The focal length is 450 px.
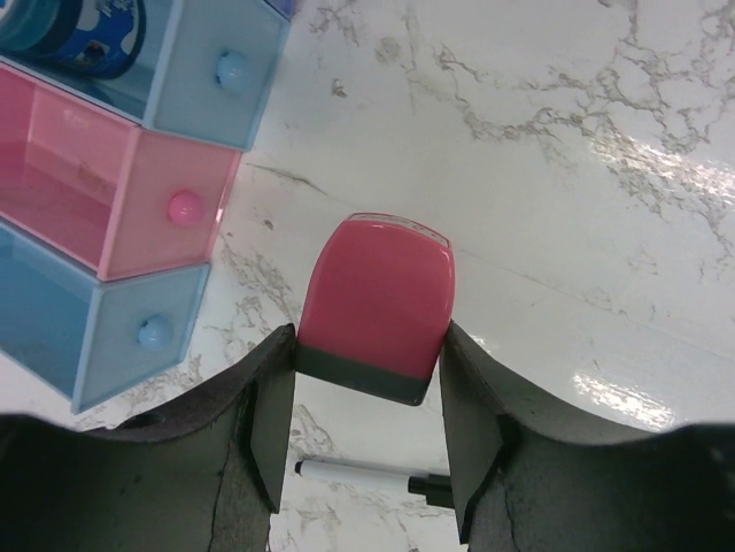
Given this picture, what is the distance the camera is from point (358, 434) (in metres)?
0.264

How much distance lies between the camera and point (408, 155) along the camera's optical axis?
0.233 metres

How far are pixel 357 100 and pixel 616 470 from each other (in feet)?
0.741

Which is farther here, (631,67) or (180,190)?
(180,190)

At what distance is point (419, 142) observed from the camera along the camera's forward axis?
23.1 cm

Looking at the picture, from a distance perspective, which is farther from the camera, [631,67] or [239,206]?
[239,206]

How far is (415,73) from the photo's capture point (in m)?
0.227

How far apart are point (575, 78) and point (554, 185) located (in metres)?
0.049

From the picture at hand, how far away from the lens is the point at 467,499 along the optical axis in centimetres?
10.0

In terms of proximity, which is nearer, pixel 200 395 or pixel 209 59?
pixel 200 395

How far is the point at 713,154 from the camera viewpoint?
19.2 centimetres

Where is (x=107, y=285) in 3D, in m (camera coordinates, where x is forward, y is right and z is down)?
(0.210, -0.125, 0.004)

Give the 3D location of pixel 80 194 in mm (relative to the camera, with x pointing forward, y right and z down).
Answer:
(295, -194, -55)

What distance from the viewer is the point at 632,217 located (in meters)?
0.205

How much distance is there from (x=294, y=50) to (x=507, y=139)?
0.412 ft

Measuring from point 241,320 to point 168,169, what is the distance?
10.2 cm

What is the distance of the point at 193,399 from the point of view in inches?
3.38

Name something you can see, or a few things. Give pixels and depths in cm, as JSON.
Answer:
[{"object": "bins", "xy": [149, 219], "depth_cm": 22.0}, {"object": "thin pen", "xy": [356, 469], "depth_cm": 26.3}, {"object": "white tabletop", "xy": [551, 173], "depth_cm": 21.3}]
